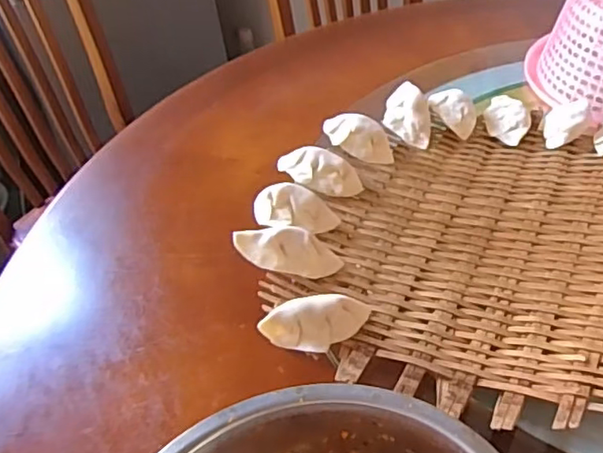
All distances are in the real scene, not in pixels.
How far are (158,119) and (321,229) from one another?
40.0cm

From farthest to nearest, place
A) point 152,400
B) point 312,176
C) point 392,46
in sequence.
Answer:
point 392,46 > point 312,176 > point 152,400

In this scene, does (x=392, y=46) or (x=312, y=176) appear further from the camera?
(x=392, y=46)

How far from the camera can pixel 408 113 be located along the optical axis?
0.59 meters

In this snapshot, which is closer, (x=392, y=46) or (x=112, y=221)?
(x=112, y=221)

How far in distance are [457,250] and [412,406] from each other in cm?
17.3

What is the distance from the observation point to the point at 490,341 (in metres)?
0.39

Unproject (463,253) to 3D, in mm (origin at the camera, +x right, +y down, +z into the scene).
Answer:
(135, 24, 467)

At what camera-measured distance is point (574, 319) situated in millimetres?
395

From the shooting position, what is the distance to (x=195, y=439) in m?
0.34

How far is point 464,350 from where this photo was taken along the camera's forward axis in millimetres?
389

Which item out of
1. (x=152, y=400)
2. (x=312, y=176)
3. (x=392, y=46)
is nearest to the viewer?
(x=152, y=400)

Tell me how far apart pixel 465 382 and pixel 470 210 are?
18.9 centimetres

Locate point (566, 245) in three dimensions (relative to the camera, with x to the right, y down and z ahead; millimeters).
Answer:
(217, 16, 456)

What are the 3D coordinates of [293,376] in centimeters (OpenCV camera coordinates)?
(-0.3, 12.0, 46.6)

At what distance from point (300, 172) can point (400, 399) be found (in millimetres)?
250

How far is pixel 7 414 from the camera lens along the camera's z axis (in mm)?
465

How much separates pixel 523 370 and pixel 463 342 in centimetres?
4.5

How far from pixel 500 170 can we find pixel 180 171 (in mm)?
354

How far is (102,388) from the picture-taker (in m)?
0.48

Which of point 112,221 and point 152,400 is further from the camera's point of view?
point 112,221

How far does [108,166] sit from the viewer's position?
0.72 metres

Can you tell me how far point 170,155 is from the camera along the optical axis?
2.377 feet
